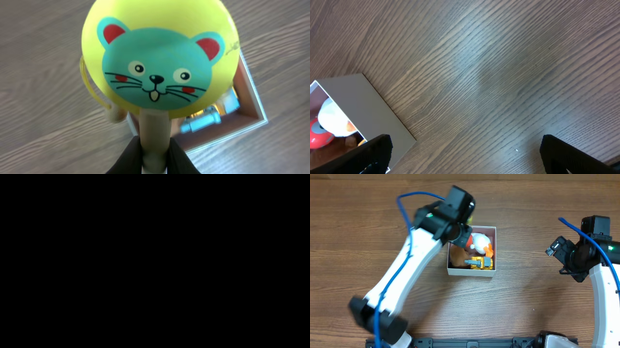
<question>Operator check: the container at pixel (363, 106) left or right of TCP?</question>
<answer>left</answer>
<question>What is the remaining forward travel for the fingers to reach the container at pixel (363, 106) (cm)?</question>
<answer>17.3 cm</answer>
